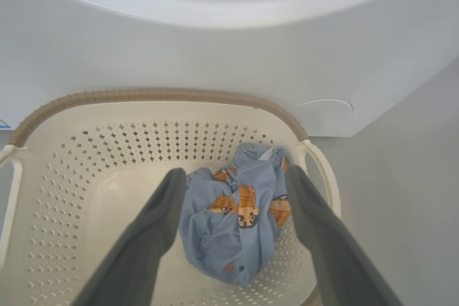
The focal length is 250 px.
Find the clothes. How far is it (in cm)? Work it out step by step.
Location: (232, 227)
Endpoints: (224, 282), (246, 143)
Span in the image = √((246 − 224)² + (282 − 143)²) = 141 px
Real span ≈ 16.5 cm
Depth = focal length × real span / span in the image = 250 × 16.5 / 141 = 29.3 cm
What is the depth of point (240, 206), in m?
0.257
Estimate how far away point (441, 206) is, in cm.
43.2
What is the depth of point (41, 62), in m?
0.213
